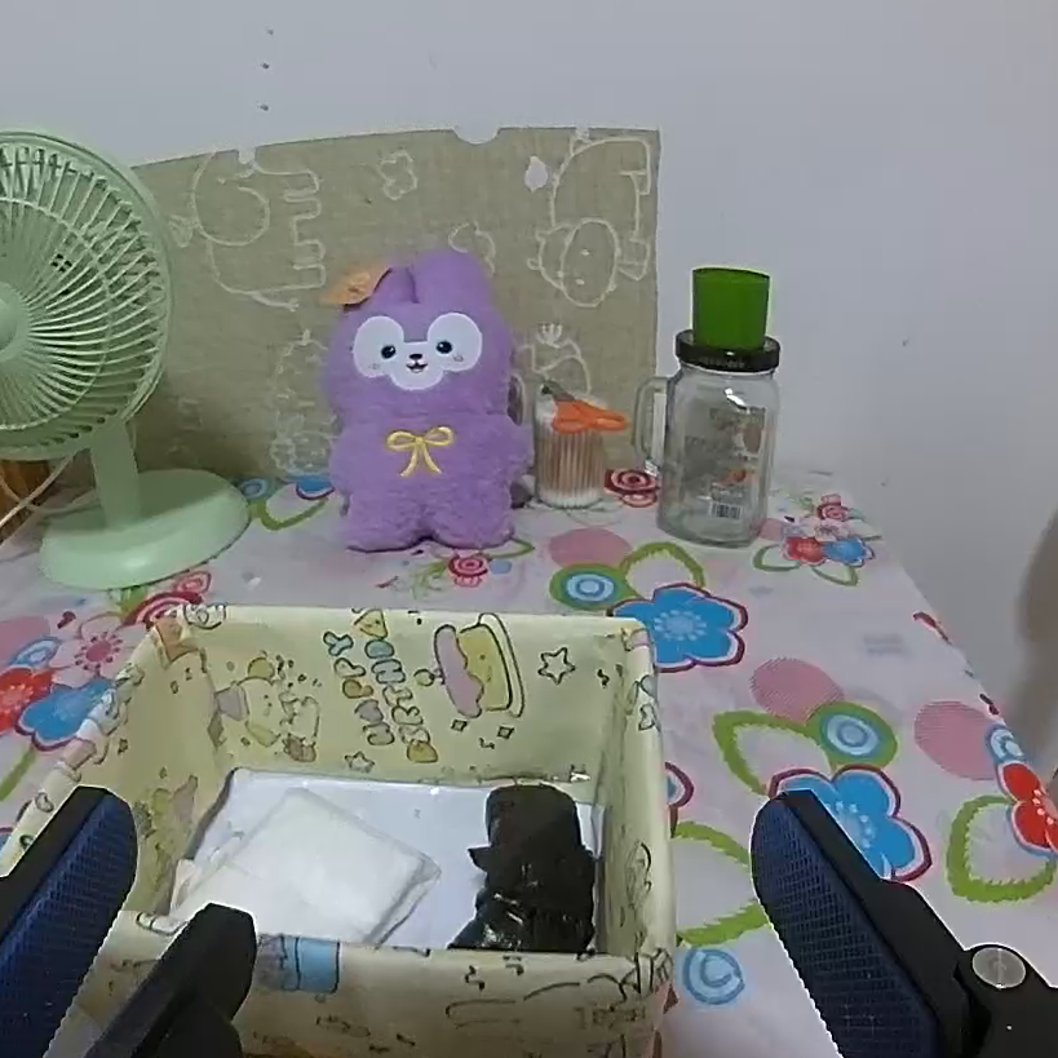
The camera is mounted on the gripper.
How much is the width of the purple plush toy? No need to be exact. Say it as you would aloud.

twelve centimetres

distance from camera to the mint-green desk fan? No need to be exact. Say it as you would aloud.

thirty-nine centimetres

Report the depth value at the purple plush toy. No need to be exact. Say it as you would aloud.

fifty-three centimetres

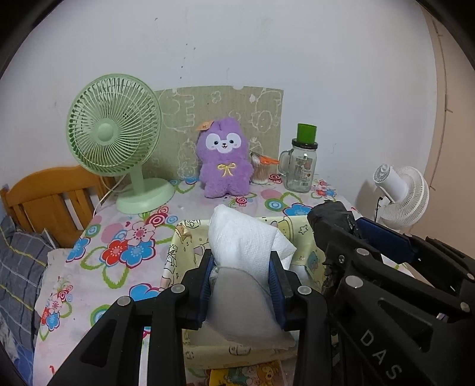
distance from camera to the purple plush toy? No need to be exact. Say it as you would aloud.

forty-four centimetres

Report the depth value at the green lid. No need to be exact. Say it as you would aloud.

forty-one centimetres

